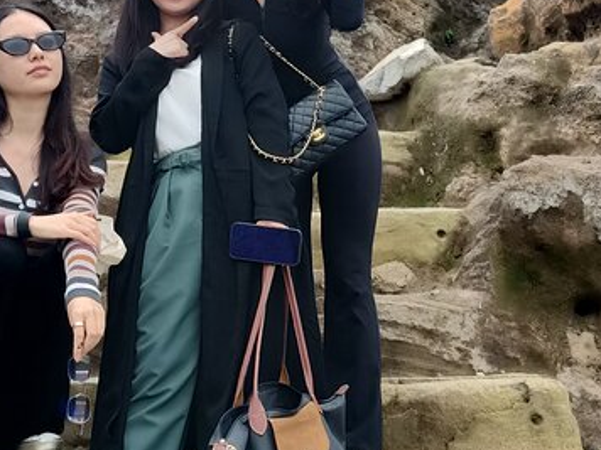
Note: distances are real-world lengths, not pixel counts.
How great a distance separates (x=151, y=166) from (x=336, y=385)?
0.76 metres

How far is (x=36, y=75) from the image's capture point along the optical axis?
7.64 feet

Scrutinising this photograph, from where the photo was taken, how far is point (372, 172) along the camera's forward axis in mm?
2454

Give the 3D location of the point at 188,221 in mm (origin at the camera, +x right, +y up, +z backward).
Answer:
(-278, 9, -2205)

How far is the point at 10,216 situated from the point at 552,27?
11.9 ft

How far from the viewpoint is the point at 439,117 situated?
4853mm

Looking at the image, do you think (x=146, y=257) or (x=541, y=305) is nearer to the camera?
(x=146, y=257)

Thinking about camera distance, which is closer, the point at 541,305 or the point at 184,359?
the point at 184,359

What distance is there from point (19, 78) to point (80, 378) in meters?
0.80

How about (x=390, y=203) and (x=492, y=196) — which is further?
(x=390, y=203)

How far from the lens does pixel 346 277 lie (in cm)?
242

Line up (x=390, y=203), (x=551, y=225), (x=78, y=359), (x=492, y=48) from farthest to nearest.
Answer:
(x=492, y=48)
(x=390, y=203)
(x=551, y=225)
(x=78, y=359)

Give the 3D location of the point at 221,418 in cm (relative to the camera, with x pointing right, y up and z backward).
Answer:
(-17, -43, -200)

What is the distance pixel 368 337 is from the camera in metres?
2.40

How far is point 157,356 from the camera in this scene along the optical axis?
2.15 metres

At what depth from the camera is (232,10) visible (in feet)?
7.98

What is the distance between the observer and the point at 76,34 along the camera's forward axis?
23.4 ft

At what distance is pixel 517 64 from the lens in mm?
4513

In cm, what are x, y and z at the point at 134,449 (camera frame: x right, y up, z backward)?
(-39, -52, -210)

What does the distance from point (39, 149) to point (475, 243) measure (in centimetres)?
185

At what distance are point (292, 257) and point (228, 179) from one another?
9.9 inches

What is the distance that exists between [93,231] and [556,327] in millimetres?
1852

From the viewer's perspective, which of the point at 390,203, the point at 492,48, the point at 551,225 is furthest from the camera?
the point at 492,48
